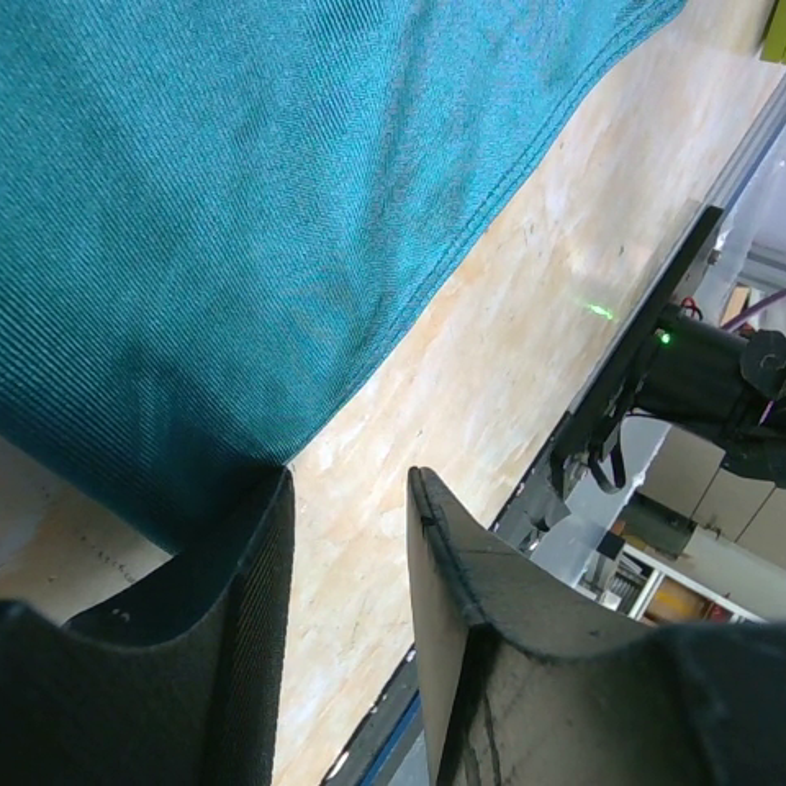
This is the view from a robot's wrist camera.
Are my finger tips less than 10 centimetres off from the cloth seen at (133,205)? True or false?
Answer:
true
